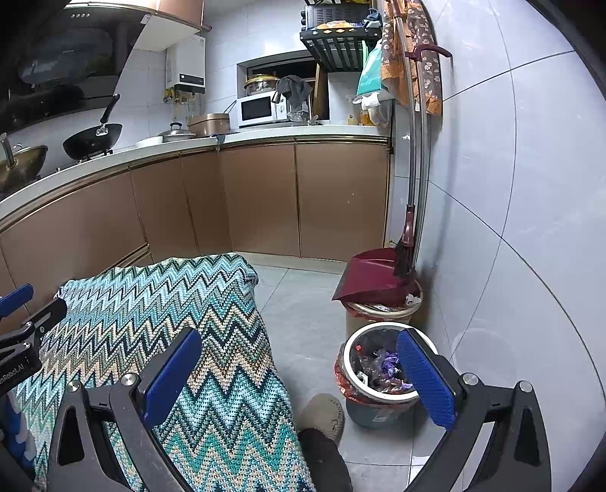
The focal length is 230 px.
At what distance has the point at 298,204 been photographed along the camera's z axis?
1184 millimetres

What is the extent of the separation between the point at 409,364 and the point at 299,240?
1212 millimetres

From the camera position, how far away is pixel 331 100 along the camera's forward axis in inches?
51.41

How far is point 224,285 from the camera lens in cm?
44.0

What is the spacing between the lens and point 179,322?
0.349 meters

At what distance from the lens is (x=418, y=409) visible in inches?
21.65

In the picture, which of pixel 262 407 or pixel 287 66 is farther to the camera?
pixel 287 66

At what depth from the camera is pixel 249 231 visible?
4.441 feet

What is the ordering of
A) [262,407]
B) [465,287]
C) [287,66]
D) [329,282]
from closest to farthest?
[262,407] < [465,287] < [329,282] < [287,66]

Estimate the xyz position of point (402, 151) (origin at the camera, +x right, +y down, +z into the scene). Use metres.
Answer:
(0.395, -0.429, 0.753)

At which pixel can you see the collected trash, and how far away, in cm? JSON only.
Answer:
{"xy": [379, 369], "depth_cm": 55.4}

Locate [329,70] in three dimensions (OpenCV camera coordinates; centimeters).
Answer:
(20.7, -131.7, 117.6)

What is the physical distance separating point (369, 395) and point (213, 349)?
0.343m

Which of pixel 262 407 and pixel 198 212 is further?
pixel 198 212

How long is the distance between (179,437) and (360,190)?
111.9 centimetres

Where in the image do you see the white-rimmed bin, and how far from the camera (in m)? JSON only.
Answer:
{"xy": [354, 341], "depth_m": 0.570}

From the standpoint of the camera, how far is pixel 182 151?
89.0 centimetres

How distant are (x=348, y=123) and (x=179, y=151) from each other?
104.9 centimetres

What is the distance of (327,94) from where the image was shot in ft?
4.301
